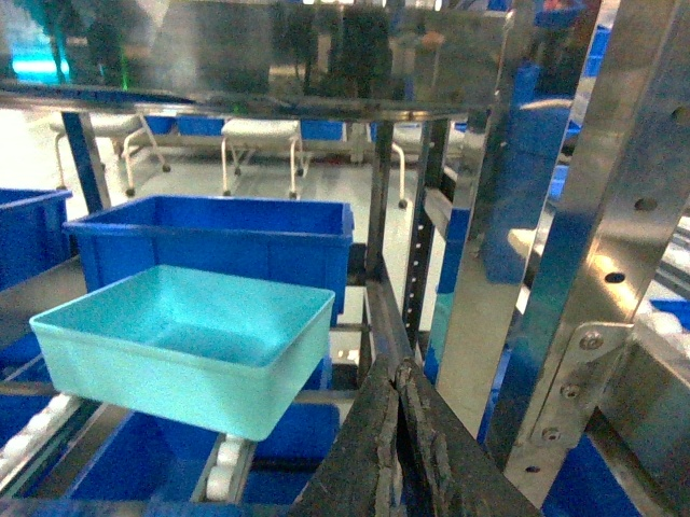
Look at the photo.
(1) Between the point at 314,278 and the bin @ 183,333, what's the distance? A rough figure will do.
Solution: 24 cm
(2) Find the distance between the bin @ 183,333 and the camera. A rough figure will do.
Solution: 73 cm
(3) From the camera, how far is the bracketed post @ 582,281? A rough figure will do.
Solution: 28 cm
(4) What distance is the point at 612,305 from the camera at? A rough figure will do.
Solution: 29 cm
(5) What's the z-distance of the point at 640,93 from the camera? A rough figure will do.
Solution: 22 cm
